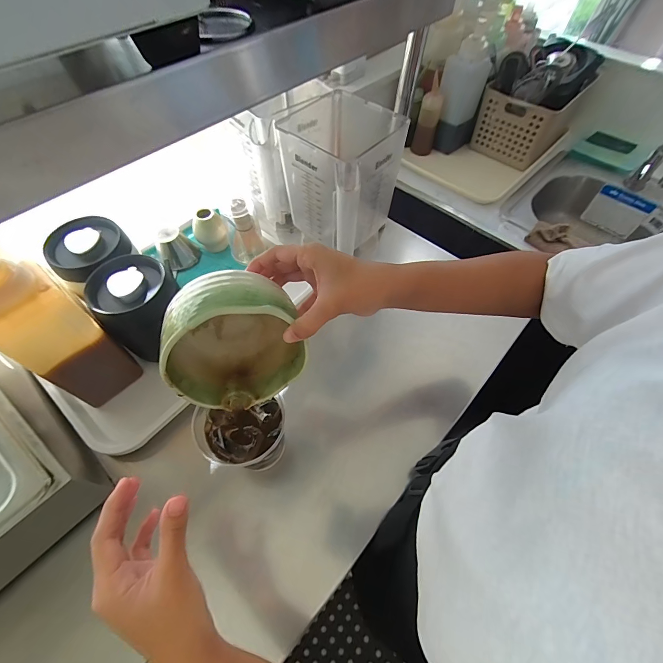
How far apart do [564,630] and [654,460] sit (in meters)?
0.092

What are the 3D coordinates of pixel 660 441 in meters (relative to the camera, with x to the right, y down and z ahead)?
(0.164, 0.055, 0.165)

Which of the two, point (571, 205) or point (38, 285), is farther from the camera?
point (571, 205)

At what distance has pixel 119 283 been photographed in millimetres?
410

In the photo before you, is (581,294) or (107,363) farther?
(107,363)

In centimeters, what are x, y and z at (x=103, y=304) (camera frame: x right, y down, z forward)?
(-28.0, -3.3, 40.7)

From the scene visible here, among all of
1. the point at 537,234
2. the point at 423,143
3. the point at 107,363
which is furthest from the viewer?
the point at 423,143

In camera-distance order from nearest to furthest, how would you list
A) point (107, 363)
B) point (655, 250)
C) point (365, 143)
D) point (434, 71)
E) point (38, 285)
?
1. point (655, 250)
2. point (38, 285)
3. point (107, 363)
4. point (365, 143)
5. point (434, 71)

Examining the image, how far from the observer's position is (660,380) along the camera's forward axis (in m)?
0.179

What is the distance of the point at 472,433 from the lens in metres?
0.359

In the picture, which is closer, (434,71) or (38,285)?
(38,285)

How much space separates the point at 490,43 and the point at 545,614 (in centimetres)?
91.9

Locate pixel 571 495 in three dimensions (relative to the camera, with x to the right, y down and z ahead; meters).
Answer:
(0.135, 0.092, 0.186)

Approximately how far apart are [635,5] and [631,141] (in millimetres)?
1426

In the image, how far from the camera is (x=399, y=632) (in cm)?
42.8

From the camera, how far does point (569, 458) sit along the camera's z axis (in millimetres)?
196

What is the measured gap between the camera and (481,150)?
830mm

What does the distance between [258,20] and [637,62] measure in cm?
90.9

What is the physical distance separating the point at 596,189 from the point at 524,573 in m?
0.937

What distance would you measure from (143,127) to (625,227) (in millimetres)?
991

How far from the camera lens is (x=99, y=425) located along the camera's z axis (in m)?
0.444

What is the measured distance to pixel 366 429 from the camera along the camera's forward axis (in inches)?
27.86

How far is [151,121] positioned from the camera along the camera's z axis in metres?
0.426
